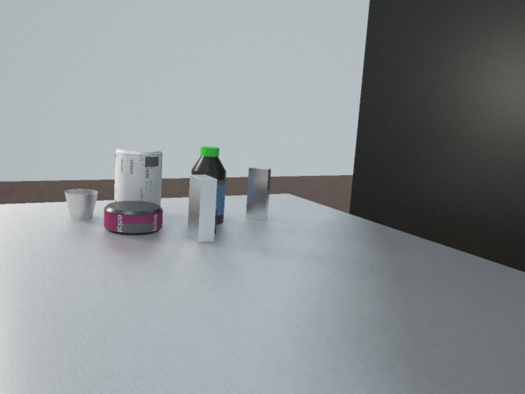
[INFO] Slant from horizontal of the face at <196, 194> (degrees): 90
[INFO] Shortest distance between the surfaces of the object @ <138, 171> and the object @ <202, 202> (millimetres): 104
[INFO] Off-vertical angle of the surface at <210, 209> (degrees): 0
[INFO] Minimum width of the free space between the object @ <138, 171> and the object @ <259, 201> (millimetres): 145
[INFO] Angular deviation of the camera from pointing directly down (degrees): 80
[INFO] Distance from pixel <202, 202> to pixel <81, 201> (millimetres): 212
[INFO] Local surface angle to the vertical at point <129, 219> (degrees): 0
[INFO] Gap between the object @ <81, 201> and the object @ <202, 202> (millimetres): 166
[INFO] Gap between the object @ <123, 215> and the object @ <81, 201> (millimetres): 41
